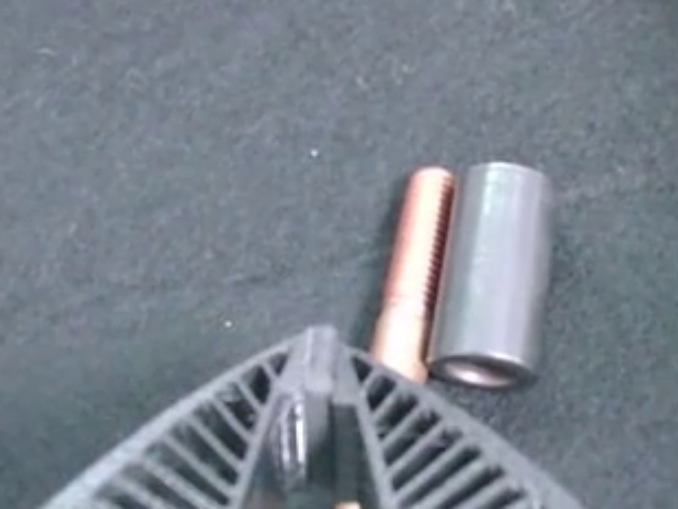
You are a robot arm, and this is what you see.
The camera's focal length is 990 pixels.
the point at column 659, row 299 distance from lens ... 163 mm.
nearer to lens (the point at column 91, row 251 / the point at column 615, row 360) ... The point at column 615, row 360.
the point at column 108, row 363 distance from lens ... 179 mm.
est. distance the point at column 659, row 299 to the point at column 257, row 461 ... 85 mm.
extra camera distance the point at column 297, row 102 compared to the point at column 257, row 461 ... 90 mm.
range the point at column 119, row 172 to the point at column 91, row 251 ... 17 mm.
depth of the point at column 119, row 172 ... 197 mm.
range the point at column 615, row 360 to the point at column 108, row 363 ... 88 mm.
